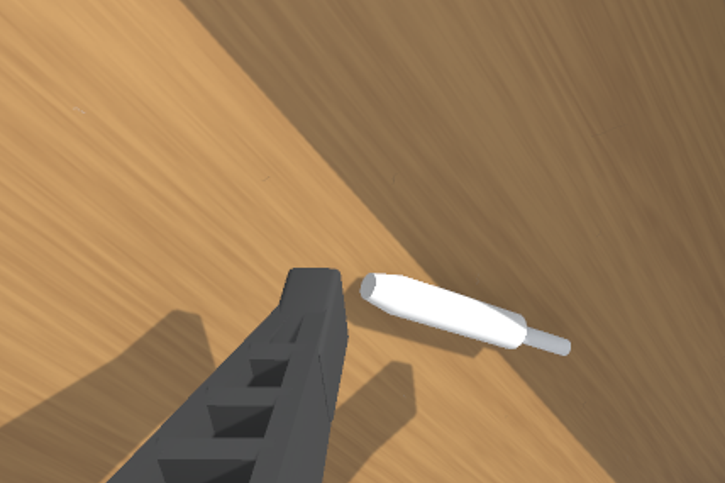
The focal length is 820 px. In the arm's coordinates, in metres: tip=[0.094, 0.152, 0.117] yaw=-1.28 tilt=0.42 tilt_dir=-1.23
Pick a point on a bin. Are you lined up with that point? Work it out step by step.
Bin: pixel (470, 133)
Where the gripper would land: (457, 195)
Error right in the image ≈ 0.002 m
Error up in the image ≈ 0.014 m
Image right, in the arm's axes = (cos(yaw), sin(yaw)) = (cos(-1.28), sin(-1.28)) = (0.287, -0.958)
Image up, in the arm's axes = (-sin(yaw), cos(yaw)) = (0.958, 0.287)
Move = error right × image right + error up × image up = 0.002 × (0.287, -0.958) + 0.014 × (0.958, 0.287) = (0.014, 0.002) m
Goal = tip + move = (0.094, 0.152) + (0.014, 0.002) = (0.108, 0.154) m
Length of the move = √(0.014² + 0.002²) = 0.014 m
Lined up (within 0.02 m)? 0.014 < 0.02, so yes
